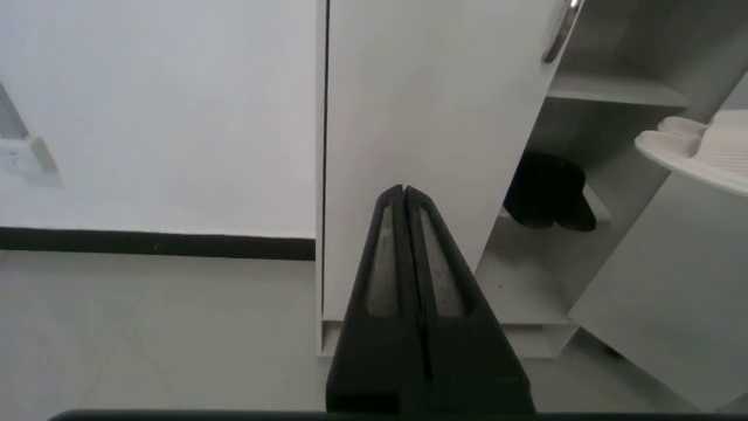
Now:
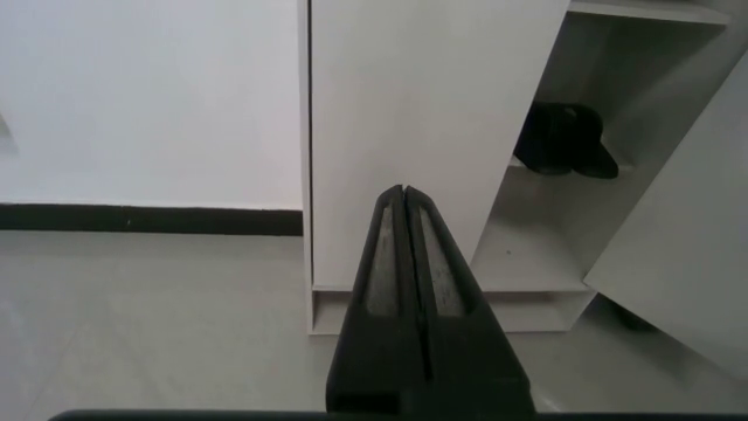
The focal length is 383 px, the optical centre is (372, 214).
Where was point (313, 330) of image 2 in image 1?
[322, 352]
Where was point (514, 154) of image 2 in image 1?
[504, 206]
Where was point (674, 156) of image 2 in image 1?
[644, 216]
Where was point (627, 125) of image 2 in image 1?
[607, 180]
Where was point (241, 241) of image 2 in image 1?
[258, 266]
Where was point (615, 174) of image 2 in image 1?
[593, 227]
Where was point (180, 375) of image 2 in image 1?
[204, 391]
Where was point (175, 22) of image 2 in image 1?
[208, 82]
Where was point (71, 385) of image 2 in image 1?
[111, 397]
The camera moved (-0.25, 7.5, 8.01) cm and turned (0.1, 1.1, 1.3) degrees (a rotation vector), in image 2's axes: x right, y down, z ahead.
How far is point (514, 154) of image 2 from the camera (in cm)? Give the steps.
Same point in image 1: (504, 206)
Lens distortion: small
Corrected for the turn = (504, 206) rotated by (-0.1, -1.1, -1.3) degrees = (496, 204)
Disparity in y = 204 - 154 = 50 px
Pixels from centre = 204 - 214 = -10 px
Depth = (focal length × move down - pixels from centre × move ahead) / disparity = (383 × 7.5 - (-10) × 8.01) / 50 = (2872.5 - (-80.1)) / 50 = 2952.6 / 50 = 59.1 cm
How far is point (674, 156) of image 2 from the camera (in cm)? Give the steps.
Same point in image 1: (644, 216)
Lens distortion: small
Corrected for the turn = (644, 216) rotated by (-0.1, -1.1, -1.3) degrees = (633, 211)
Disparity in y = 211 - 156 = 55 px
Pixels from centre = 211 - 214 = -3 px
Depth = (focal length × move down - pixels from centre × move ahead) / disparity = (383 × 7.5 - (-3) × 8.01) / 55 = (2872.5 - (-24.03)) / 55 = 2896.53 / 55 = 52.7 cm
